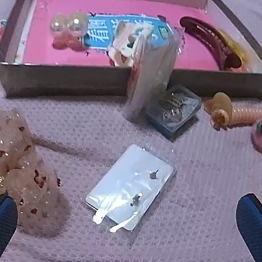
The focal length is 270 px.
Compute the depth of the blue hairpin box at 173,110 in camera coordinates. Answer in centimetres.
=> 24.0 cm.
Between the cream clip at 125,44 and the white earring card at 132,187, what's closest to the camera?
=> The white earring card.
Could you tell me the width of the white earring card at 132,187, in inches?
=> 1.6 in.
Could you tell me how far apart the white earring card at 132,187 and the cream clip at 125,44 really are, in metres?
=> 0.152 m.
